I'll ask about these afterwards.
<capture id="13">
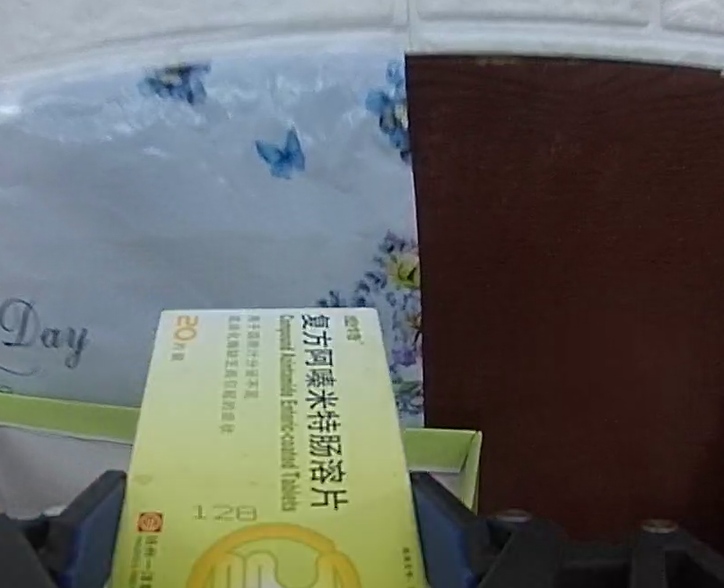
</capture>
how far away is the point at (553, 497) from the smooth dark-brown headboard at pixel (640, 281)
Around 10.4 cm, point to point.
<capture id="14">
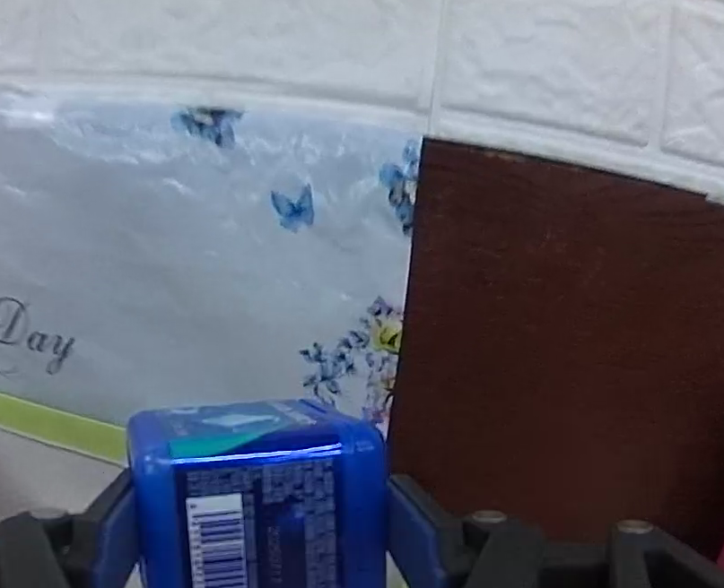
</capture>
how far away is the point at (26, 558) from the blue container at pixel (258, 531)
About 5.1 cm.
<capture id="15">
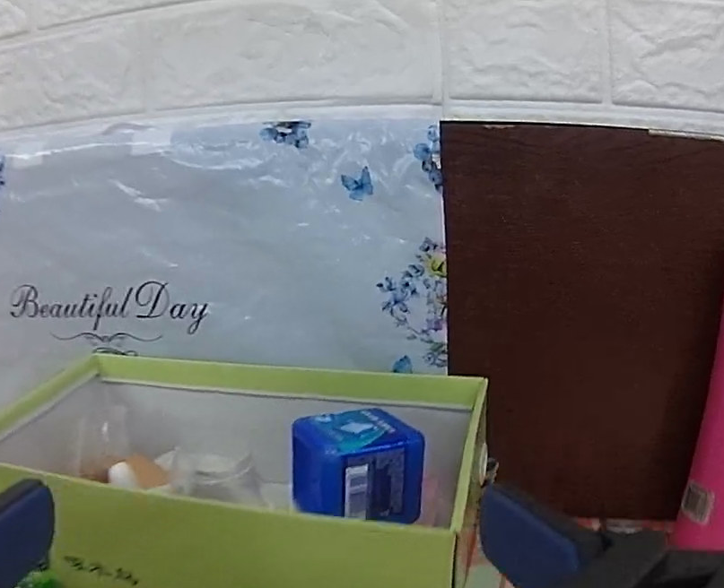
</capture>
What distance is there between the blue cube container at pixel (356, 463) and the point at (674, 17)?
Close to 32.0 cm.
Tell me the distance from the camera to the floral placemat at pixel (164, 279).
The depth is 43.4 cm.
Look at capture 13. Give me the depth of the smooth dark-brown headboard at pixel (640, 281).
The smooth dark-brown headboard at pixel (640, 281) sits about 24.8 cm away.
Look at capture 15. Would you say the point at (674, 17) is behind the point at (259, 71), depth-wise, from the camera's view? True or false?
False.
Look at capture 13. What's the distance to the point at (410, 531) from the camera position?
About 11.6 cm from the camera.
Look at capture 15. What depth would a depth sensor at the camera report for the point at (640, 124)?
Somewhere near 37.3 cm.
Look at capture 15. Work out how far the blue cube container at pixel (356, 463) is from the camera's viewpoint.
Somewhere near 32.3 cm.
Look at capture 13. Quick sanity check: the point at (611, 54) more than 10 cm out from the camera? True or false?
True.
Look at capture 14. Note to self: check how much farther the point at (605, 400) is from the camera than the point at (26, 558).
My estimate is 19.8 cm.
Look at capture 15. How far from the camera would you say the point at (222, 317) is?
The depth is 43.1 cm.
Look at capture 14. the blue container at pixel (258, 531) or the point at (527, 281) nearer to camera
The blue container at pixel (258, 531), by the look of it.
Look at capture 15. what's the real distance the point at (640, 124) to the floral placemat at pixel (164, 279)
It comes to 32.2 cm.
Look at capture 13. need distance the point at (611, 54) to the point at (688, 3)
Looks like 4.2 cm.
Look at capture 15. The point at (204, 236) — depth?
Somewhere near 42.1 cm.
